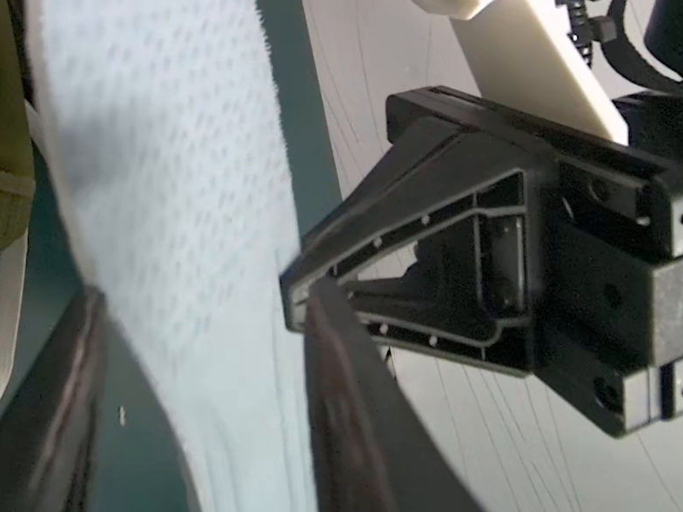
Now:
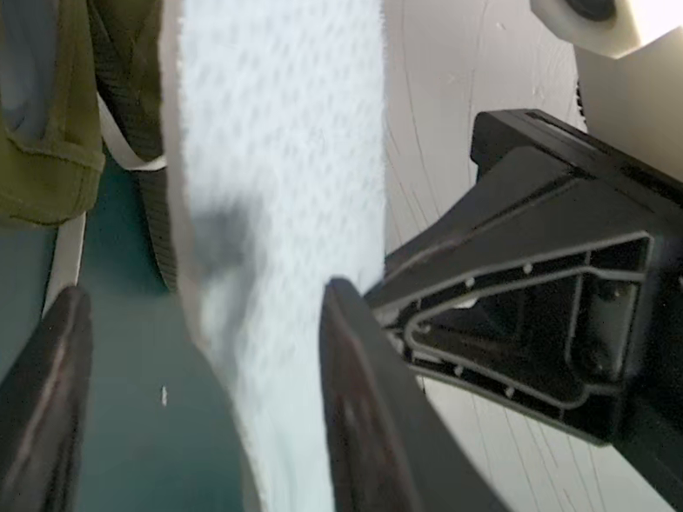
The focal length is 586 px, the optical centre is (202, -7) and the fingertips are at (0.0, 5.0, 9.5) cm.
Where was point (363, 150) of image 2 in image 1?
[260, 134]
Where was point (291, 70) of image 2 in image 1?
[169, 63]
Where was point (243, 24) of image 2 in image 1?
[108, 22]
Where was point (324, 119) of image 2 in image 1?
[213, 106]
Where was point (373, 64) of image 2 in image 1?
[257, 55]
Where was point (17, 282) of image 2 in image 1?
out of view
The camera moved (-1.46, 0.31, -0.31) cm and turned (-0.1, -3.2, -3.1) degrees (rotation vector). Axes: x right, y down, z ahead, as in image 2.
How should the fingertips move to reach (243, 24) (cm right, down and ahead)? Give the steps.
Match in image 1: (108, 22)
Lens distortion: small
With the camera's turn undone = (108, 22) rotated by (0.1, 3.2, 3.1) degrees = (140, 17)
Parallax in x = 140 - 243 = -103 px
Pixels from centre = 140 - 202 = -62 px
Depth = (focal length · move right - pixels from centre · move ahead) / parallax = (586 · (-1.46) - (-62) · (-0.31)) / (-103) = (-855.56 - 19.22) / (-103) = -874.78 / (-103) = 8.5 cm
Right of the camera = (x - centre x) · depth / focal length = (243 - 202) · 8.5 / 586 = 0.6 cm
Down from the camera = (y - centre y) · depth / focal length = (24 - (-7)) · 8.5 / 586 = 0.4 cm
Offset = (right, down, depth) - fingertips = (0.6, 0.4, 8.5) - (0.0, 5.0, 9.5) = (0.6, -4.6, -1.0) cm
Would closing now pinch that exact spot? no
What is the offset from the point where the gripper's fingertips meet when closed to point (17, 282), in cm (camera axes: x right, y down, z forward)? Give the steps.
Match in image 1: out of view, so can't triangulate
Depth ≈ 23.5 cm
Right of the camera ≈ -7.4 cm
Down from the camera ≈ 10.9 cm
Offset = (right, down, depth) - fingertips = (-7.4, 10.9, 23.5) - (0.0, 5.0, 9.5) = (-7.4, 5.9, 14.0) cm
Would closing now pinch that exact spot? no
